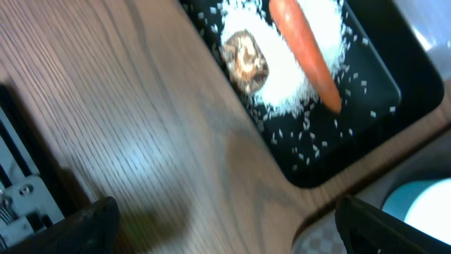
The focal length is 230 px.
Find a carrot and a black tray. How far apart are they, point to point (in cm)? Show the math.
Carrot: pixel (287, 13), depth ~ 22.8 cm
Black tray: pixel (409, 77), depth ~ 24.6 cm
Offset in the image plane ~ 15.1 cm
Depth offset = 24.6 - 22.8 = 1.8 cm
Distance = sqrt(offset in the image plane**2 + depth offset**2) = sqrt(15.1**2 + 1.8**2) = 15.2 cm
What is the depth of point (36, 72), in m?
0.238
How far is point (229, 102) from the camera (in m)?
0.249
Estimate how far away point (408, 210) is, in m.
0.211
